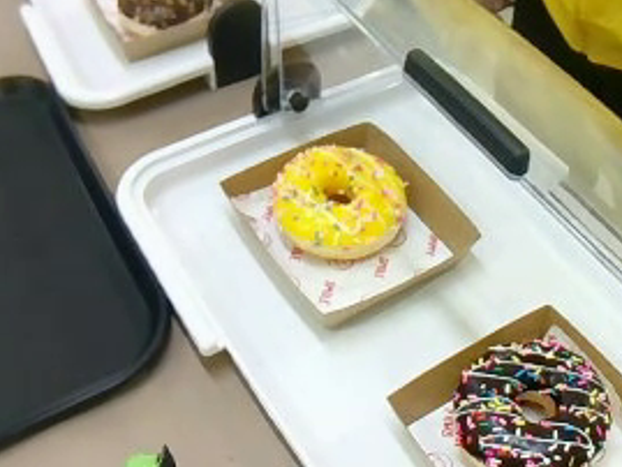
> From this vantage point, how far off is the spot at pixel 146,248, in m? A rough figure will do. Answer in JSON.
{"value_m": 0.57}
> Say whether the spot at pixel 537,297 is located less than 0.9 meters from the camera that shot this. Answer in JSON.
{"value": true}
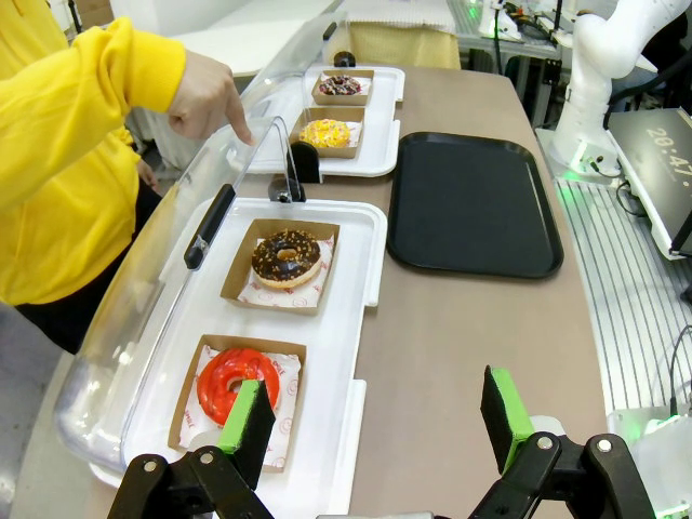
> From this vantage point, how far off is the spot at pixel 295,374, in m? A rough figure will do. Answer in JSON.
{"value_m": 0.42}
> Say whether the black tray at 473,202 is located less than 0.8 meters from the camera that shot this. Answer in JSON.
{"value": true}
